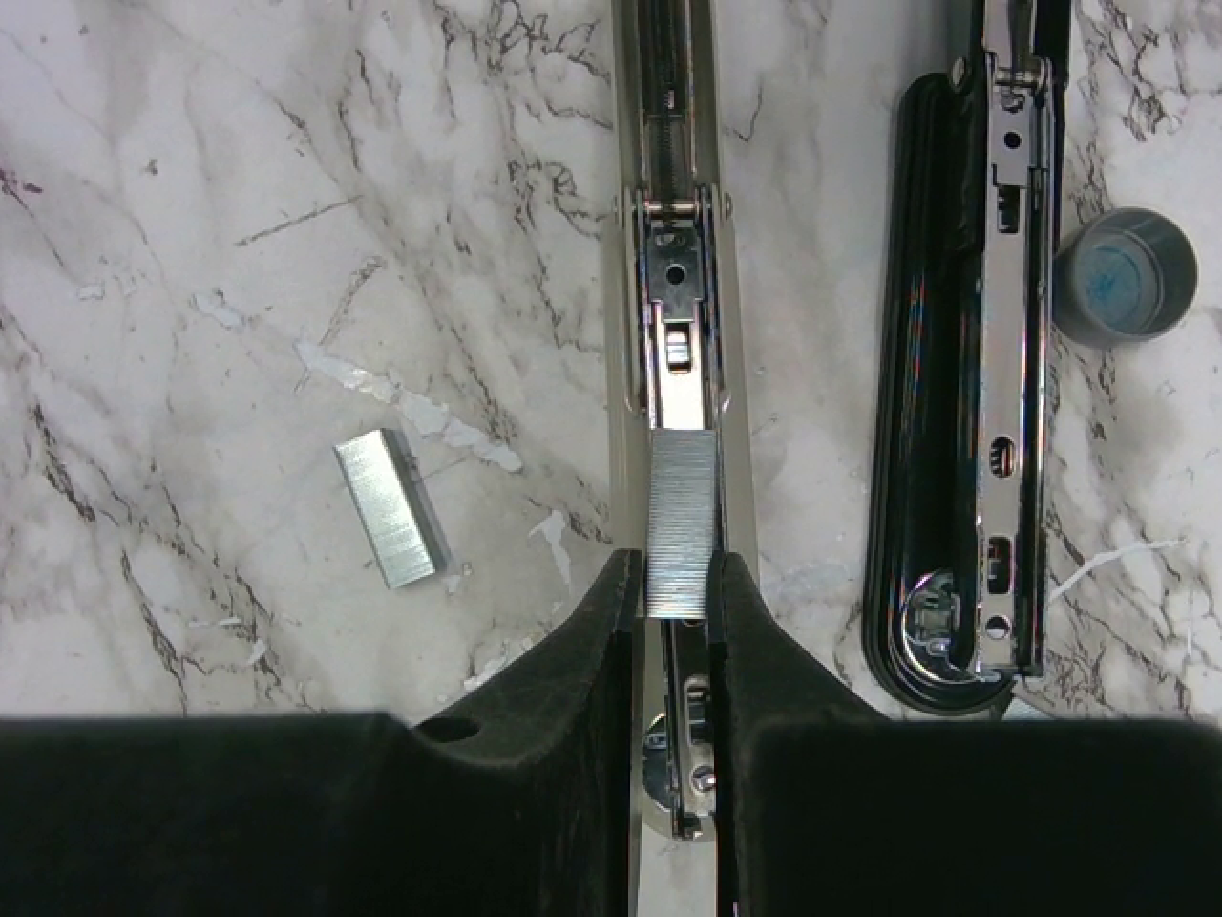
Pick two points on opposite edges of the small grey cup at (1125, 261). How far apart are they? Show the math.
Actual span ≈ 3.2 cm
Endpoints: (1125, 209), (1125, 342)
Span in the image = 342 - 209 = 133 px
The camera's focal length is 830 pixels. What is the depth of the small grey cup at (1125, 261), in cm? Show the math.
Depth = focal length · actual span / span in the image = 830 · 3.2 / 133 = 20.0 cm
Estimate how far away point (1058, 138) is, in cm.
18.2
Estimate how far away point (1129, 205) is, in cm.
21.4
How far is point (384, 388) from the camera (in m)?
0.201
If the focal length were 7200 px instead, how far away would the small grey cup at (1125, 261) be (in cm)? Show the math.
Depth = focal length · actual span / span in the image = 7200 · 3.2 / 133 = 173.2 cm
